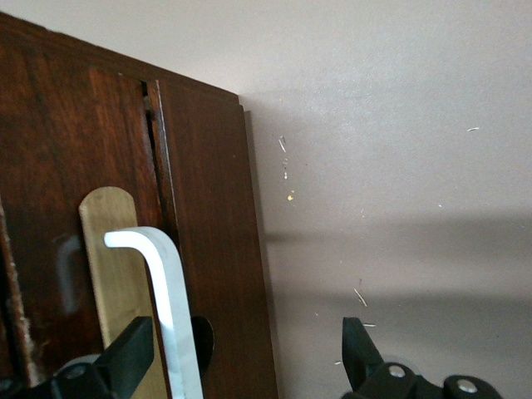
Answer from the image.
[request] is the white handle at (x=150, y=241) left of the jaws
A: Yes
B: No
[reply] A
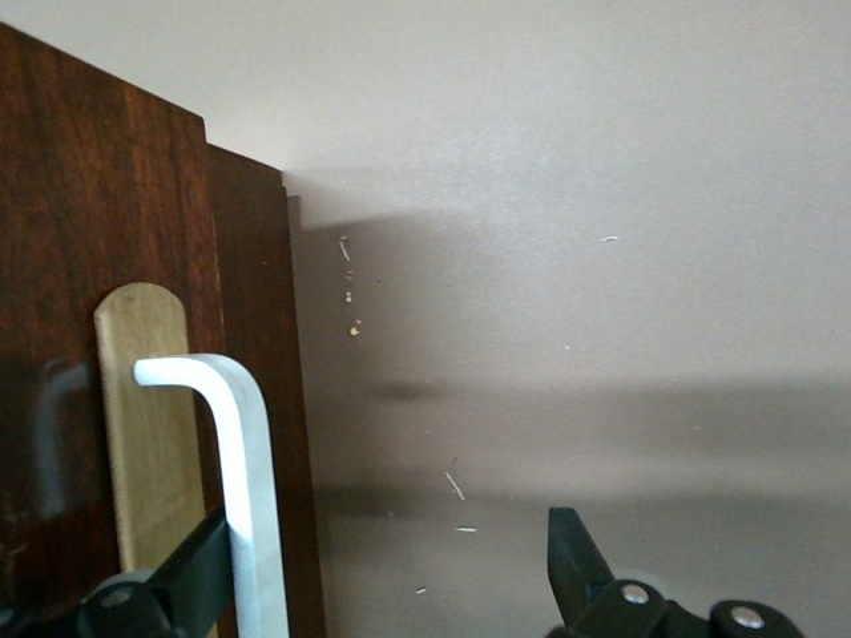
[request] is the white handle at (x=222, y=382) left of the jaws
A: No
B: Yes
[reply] B
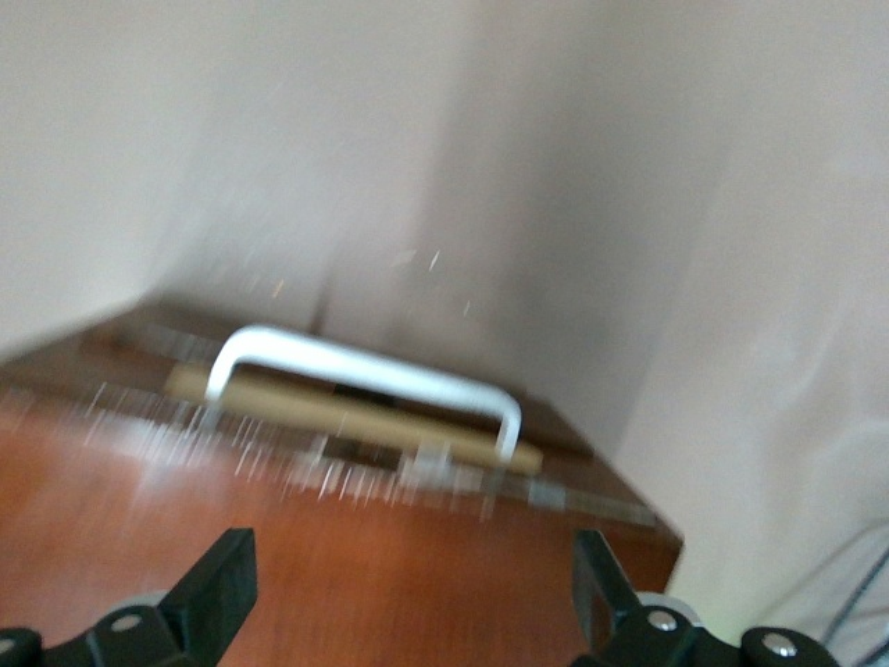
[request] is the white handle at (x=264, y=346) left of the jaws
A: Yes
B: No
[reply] A
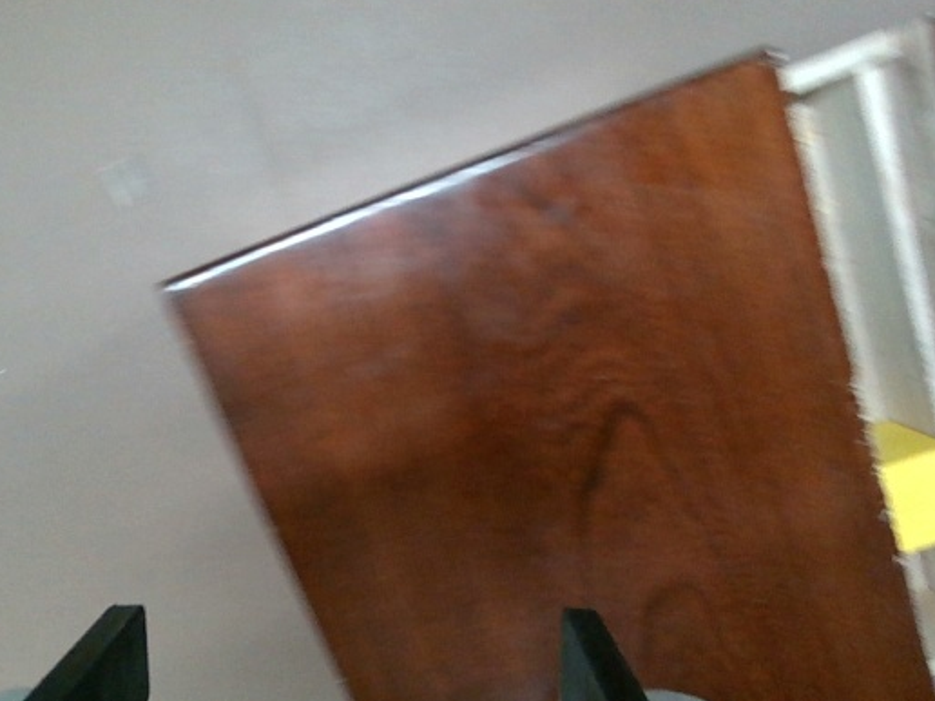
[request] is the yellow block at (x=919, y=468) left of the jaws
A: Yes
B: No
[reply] B
